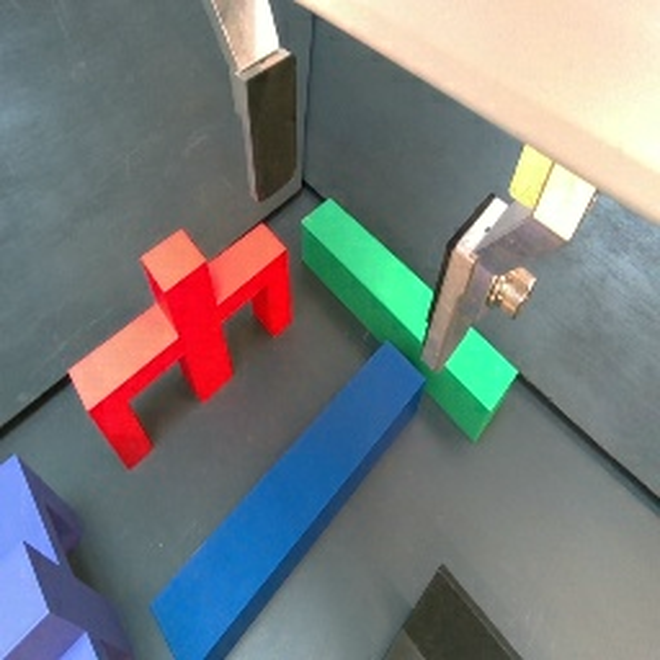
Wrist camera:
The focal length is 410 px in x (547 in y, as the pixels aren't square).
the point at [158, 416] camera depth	31.5 cm.
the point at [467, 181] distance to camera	34.9 cm.
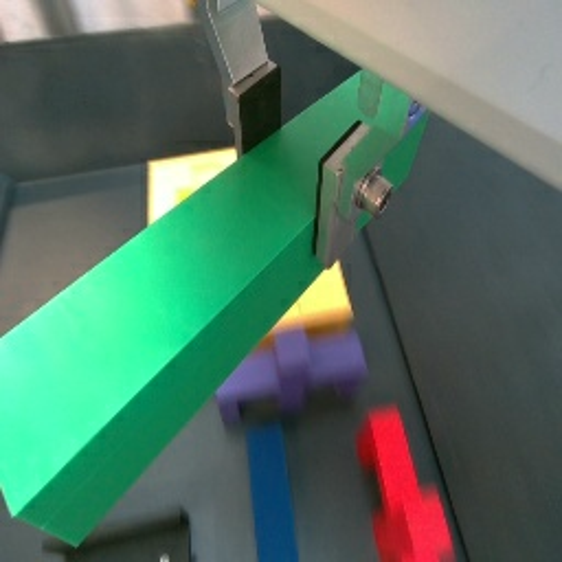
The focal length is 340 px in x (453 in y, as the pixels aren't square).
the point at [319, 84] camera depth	54.5 cm.
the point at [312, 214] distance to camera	13.4 cm.
